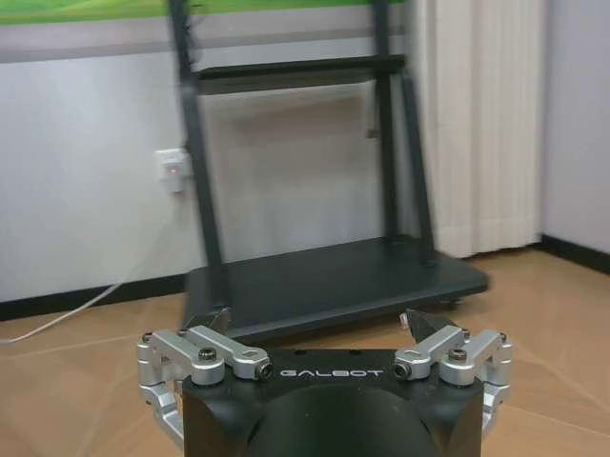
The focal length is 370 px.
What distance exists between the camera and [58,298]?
111.0cm

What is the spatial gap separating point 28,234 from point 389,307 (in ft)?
3.332

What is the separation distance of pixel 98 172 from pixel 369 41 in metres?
0.876

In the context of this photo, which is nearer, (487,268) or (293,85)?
(293,85)

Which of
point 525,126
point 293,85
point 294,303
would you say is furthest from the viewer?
point 525,126

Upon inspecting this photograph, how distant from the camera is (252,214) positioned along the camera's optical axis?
116.1 cm

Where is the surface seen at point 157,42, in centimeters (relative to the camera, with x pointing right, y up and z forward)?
(-38.6, 51.0, 100.5)

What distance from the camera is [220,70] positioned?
0.749 meters

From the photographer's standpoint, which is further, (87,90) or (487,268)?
(487,268)

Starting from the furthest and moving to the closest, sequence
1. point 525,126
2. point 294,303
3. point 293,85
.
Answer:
point 525,126 > point 293,85 > point 294,303

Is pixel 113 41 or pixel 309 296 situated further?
pixel 113 41

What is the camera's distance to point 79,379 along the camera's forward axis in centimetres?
78.2

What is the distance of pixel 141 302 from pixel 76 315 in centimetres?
17.8

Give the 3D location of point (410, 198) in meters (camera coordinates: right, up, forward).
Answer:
(0.347, 0.101, 1.178)

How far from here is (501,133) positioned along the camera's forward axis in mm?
1087

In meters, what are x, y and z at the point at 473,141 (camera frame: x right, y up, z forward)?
(0.504, 0.260, 1.083)

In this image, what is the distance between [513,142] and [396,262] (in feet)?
1.700

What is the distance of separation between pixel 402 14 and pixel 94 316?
49.66 inches

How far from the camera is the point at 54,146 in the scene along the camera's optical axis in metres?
1.018

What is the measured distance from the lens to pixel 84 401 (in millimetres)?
715

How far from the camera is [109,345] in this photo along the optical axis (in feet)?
2.983

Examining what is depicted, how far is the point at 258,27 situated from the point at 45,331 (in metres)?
1.026

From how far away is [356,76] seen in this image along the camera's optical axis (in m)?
0.959
